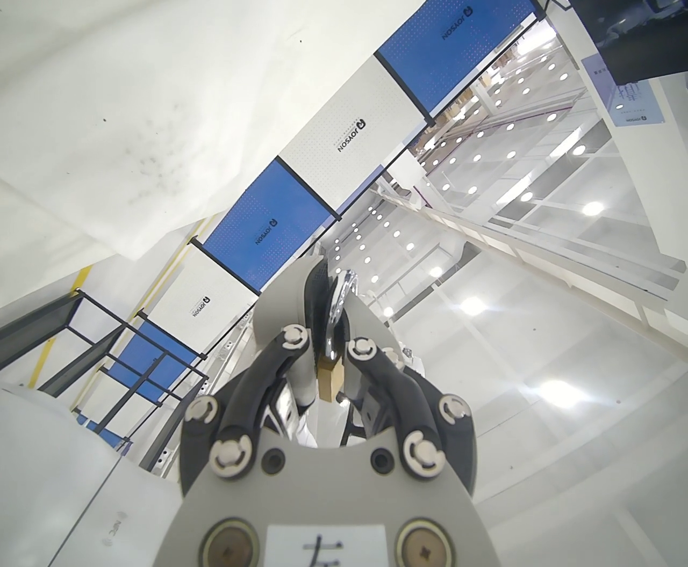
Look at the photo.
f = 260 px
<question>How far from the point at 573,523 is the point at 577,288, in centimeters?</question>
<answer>514.6</answer>
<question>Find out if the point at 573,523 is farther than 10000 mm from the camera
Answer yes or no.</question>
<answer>No.</answer>
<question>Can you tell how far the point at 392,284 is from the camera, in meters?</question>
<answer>10.589</answer>
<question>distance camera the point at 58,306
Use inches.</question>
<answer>64.9</answer>
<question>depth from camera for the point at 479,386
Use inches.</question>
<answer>288.3</answer>
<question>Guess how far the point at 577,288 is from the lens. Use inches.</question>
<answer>234.7</answer>
